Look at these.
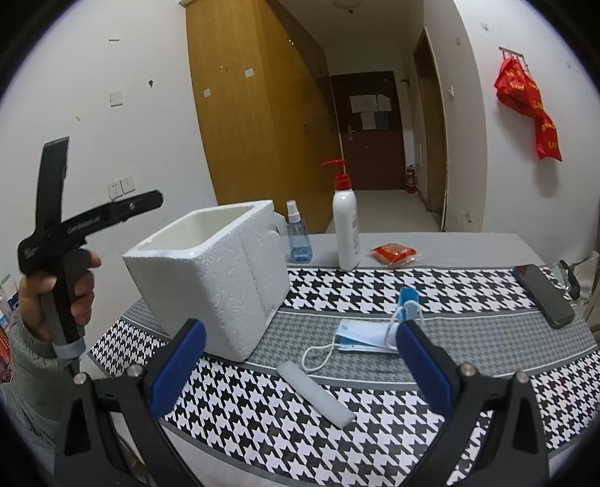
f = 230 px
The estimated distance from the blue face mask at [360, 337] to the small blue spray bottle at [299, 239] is 25.1 cm.
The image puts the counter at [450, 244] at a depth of 43.7 cm.
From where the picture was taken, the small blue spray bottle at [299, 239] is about 46.4 cm away.
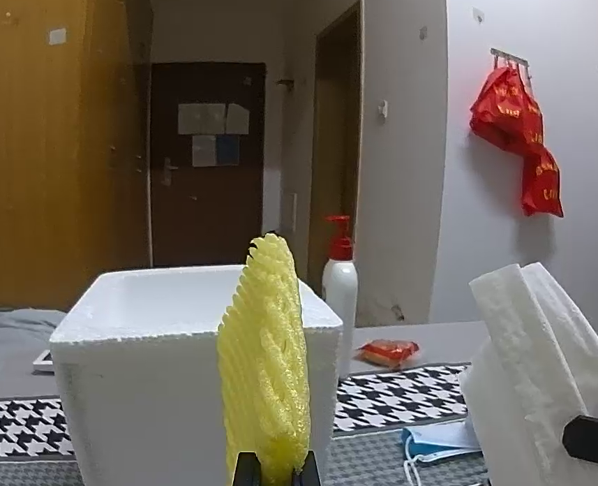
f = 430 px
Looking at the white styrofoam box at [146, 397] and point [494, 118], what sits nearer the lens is the white styrofoam box at [146, 397].
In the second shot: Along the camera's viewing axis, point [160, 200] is 384.4 cm out.
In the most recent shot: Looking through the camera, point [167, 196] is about 385.7 cm away.
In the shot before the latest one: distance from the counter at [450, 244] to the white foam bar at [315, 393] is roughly 42.8 cm
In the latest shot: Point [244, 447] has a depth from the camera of 10.8 cm.
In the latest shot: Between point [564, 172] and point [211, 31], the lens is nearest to point [564, 172].
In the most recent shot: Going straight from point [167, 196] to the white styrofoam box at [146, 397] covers 383.8 cm.
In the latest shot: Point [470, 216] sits 158.5 cm from the camera.
